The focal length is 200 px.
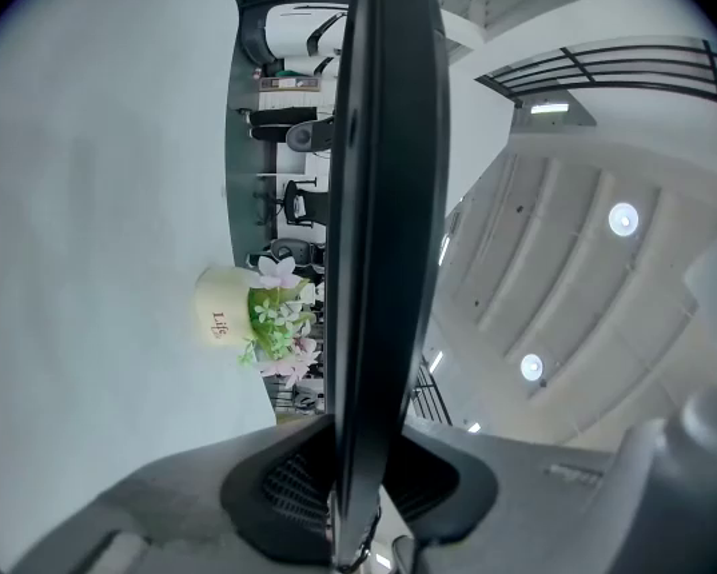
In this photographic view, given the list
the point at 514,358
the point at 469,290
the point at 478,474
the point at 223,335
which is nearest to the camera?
the point at 478,474

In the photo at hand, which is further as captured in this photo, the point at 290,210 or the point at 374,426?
the point at 290,210

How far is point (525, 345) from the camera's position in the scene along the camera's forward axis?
3.988 meters

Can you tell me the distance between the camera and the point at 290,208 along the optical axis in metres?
2.365

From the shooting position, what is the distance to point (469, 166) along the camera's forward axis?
8.583 ft

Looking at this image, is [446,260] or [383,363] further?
[446,260]

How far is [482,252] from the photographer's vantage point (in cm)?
543.2

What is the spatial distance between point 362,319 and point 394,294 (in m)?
0.013

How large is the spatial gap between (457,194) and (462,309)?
421.9 centimetres

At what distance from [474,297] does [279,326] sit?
647.6cm

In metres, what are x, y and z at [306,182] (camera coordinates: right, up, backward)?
(-0.627, 1.312, -2.341)

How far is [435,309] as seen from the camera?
21.427 feet

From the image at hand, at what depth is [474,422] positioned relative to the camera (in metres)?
4.132

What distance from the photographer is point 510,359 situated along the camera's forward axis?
4.311 meters

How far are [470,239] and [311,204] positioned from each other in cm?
525.3

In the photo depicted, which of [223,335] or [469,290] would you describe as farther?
[469,290]

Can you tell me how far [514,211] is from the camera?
14.341 ft

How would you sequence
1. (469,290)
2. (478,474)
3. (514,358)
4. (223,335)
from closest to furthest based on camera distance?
1. (478,474)
2. (223,335)
3. (514,358)
4. (469,290)

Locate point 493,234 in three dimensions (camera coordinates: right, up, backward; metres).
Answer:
(3.760, 1.549, -5.080)

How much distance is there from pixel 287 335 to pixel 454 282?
7050 millimetres

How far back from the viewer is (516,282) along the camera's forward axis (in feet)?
14.760

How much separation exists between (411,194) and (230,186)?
1982mm

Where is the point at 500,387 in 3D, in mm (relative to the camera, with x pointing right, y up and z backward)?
(3547, -2389, -4034)
